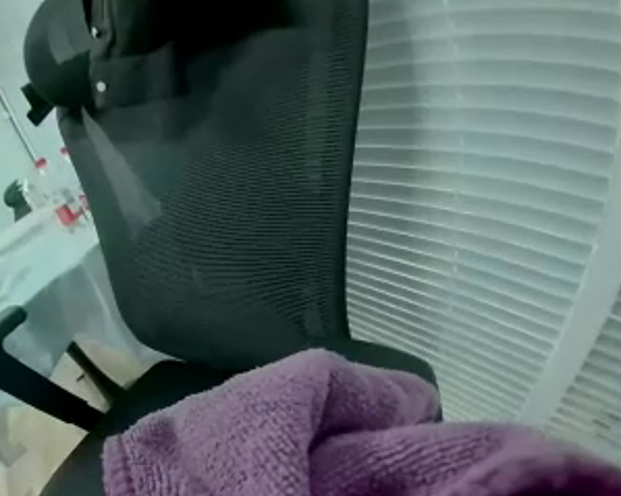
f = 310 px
Depth reading at the surface at [339, 73]? Reply in plain English. The surface at [339, 73] is at a depth of 11.7in.
How far off is the surface at [271, 320] from the surface at [339, 73]? Reply in plain English. Going straight from the surface at [339, 73] to the surface at [271, 320] covers 11.5in.
Depth to the surface at [221, 225], please. Reply in plain English. The surface at [221, 225] lies at roughly 15.5in from the camera.
